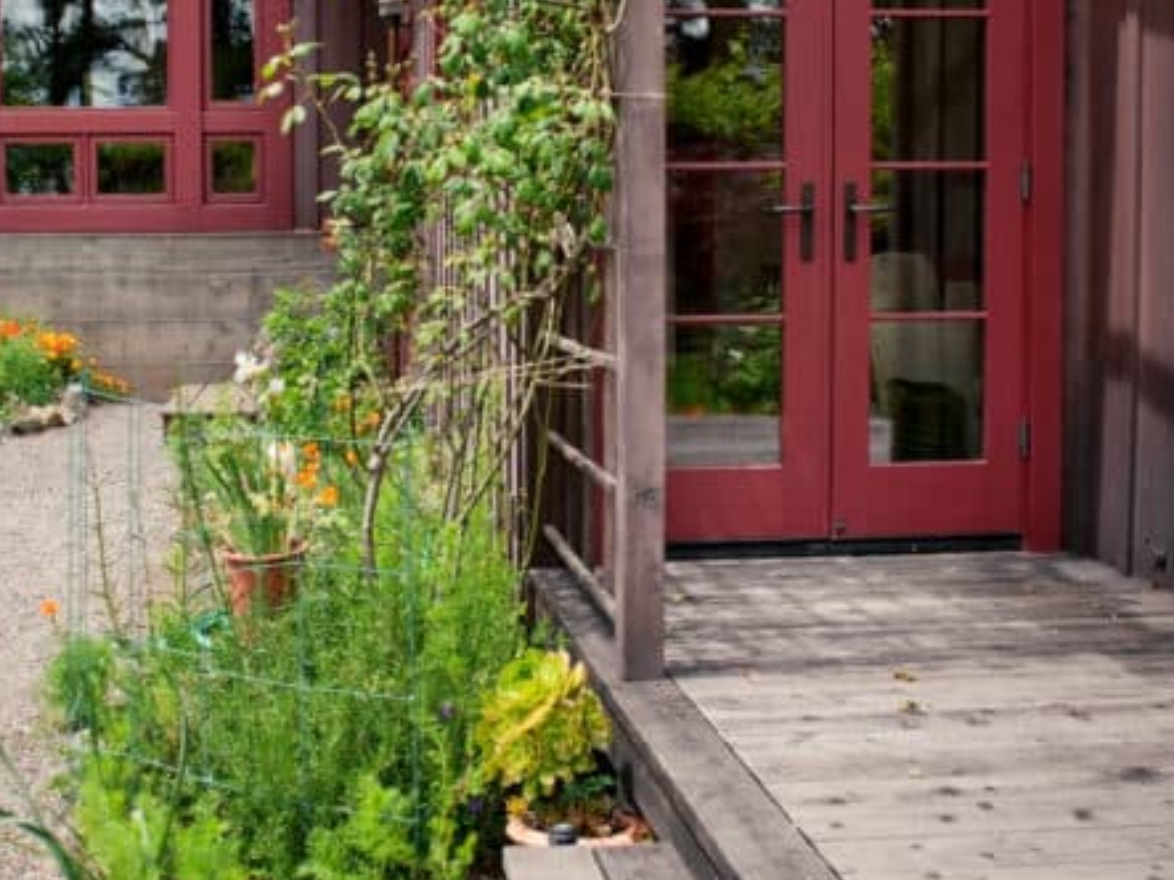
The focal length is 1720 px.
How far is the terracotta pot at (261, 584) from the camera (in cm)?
429.3
